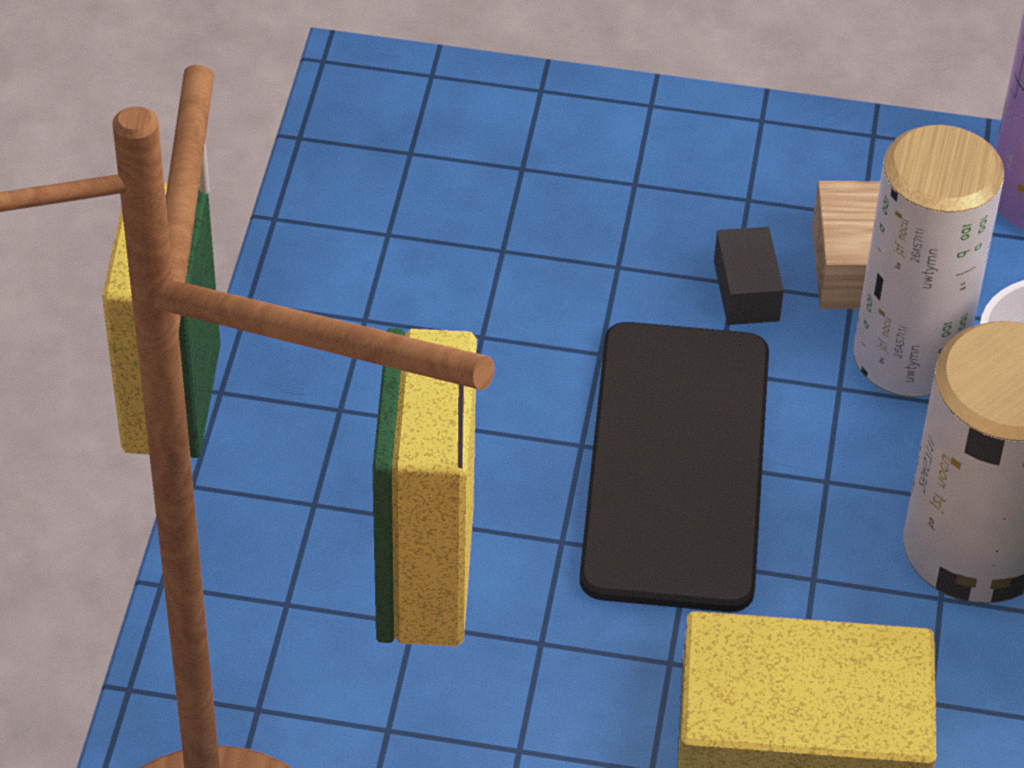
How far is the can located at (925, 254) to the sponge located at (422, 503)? About 0.45 metres, straight-line.
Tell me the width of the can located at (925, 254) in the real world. Just about 0.05 metres.
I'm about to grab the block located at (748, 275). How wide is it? Just about 0.03 metres.
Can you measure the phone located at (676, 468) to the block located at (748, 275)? Looks like 0.11 metres.
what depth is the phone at Depth: 1.38 metres.
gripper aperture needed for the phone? Best guess: 0.08 metres.
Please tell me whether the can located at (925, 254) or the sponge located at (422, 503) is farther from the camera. The can is further away.
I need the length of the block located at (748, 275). around 0.05 metres
